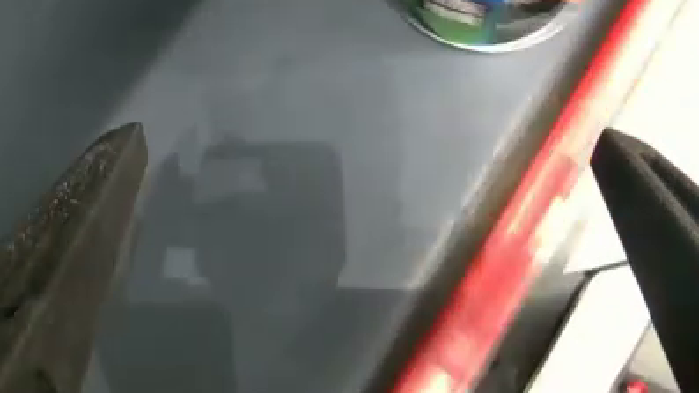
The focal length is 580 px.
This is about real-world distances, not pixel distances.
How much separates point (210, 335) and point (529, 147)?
0.12 m

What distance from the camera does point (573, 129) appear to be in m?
0.18

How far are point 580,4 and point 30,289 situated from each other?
18.3cm

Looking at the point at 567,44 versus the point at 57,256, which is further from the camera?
the point at 567,44

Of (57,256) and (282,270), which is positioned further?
(282,270)

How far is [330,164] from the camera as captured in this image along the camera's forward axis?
0.609ft

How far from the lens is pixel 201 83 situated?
0.20m

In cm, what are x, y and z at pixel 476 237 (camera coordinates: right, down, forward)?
(3.9, 1.2, 18.0)

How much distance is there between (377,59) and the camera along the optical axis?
0.19 metres

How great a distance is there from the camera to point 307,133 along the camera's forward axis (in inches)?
7.45

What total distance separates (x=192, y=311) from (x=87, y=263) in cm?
8.5

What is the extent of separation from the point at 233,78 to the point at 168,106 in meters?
0.03

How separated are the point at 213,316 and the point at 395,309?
55 millimetres

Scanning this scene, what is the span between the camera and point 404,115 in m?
0.19

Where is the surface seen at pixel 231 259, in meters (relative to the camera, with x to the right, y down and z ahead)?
(-0.037, 0.020, 0.179)

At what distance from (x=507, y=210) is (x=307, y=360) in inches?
3.02

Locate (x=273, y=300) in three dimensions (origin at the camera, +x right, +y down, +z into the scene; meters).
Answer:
(-0.023, 0.032, 0.176)

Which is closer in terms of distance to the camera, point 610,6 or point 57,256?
point 57,256

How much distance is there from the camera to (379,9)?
19.9 centimetres

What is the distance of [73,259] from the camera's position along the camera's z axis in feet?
0.29

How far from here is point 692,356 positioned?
9.5cm
